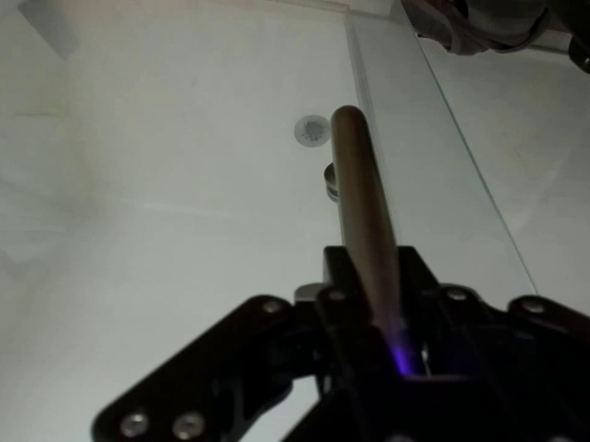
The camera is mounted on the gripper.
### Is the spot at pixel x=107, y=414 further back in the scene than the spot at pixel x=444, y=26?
no

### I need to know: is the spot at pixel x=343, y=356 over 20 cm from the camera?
no

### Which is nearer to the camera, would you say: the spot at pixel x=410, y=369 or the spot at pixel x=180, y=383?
the spot at pixel x=180, y=383

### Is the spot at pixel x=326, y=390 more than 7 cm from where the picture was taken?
yes

